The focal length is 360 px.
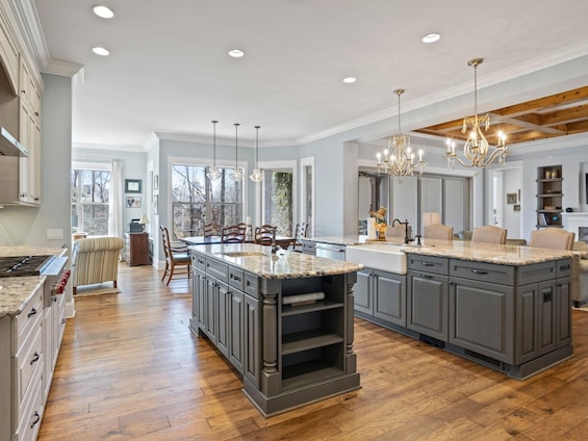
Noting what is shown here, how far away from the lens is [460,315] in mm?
3103

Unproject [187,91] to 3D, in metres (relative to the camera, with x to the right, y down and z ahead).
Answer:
(-1.40, -1.71, 4.69)

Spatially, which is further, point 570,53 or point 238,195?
point 238,195

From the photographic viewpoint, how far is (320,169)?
23.8 feet

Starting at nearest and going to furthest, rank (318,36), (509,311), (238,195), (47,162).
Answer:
1. (509,311)
2. (318,36)
3. (47,162)
4. (238,195)

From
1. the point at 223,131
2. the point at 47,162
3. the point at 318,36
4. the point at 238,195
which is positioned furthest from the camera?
the point at 238,195

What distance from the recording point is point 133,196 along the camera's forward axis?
8.88 metres

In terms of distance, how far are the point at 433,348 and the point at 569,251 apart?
150 cm

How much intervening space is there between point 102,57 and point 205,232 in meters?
4.07

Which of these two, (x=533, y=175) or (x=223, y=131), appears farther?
(x=533, y=175)

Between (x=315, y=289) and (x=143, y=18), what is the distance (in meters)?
2.60

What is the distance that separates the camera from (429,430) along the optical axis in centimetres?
214

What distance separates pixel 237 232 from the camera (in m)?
6.41

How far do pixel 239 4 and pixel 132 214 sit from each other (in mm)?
7301

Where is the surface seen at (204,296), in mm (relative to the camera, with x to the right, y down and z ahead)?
(-832, 708, 3300)

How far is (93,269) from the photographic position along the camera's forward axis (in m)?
5.34

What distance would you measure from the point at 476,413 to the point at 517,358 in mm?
733

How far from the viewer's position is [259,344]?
229cm

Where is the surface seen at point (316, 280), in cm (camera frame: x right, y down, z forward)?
(17, 45, 269)

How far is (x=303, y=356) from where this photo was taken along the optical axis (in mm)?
2661

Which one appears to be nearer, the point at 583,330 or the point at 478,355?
the point at 478,355

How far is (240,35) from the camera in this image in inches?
127

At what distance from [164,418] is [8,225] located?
9.31ft
